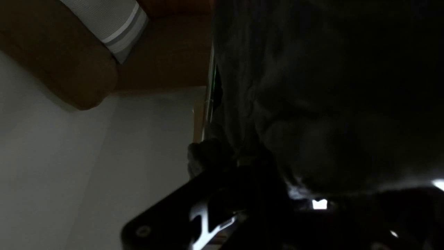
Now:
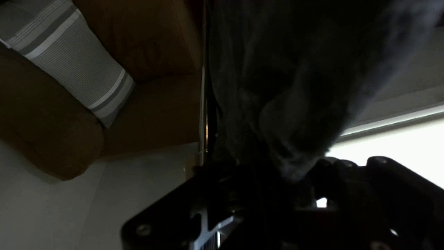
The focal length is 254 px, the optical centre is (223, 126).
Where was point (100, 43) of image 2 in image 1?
out of view
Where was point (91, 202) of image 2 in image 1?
[106, 131]
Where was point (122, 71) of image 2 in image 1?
[136, 5]
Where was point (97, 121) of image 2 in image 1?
[111, 56]
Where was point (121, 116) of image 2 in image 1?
[134, 52]
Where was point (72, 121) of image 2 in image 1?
[87, 53]
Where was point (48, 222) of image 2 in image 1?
[69, 145]
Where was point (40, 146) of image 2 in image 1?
[58, 76]
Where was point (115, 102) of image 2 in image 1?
[128, 38]
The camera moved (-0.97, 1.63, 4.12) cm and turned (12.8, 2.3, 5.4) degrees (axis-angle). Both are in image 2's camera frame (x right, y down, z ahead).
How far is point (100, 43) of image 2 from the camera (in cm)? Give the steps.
In image 1: out of view, so can't triangulate
Depth ~ 125.0 cm
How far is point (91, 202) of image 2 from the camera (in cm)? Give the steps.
In image 1: (106, 131)
Lens distortion: small
Without the rotation = (106, 131) rotated by (-12.8, -2.3, -5.4) degrees = (93, 202)
Disparity in x = 93 - 91 = 2 px, too small to triangulate
Depth ~ 170.3 cm
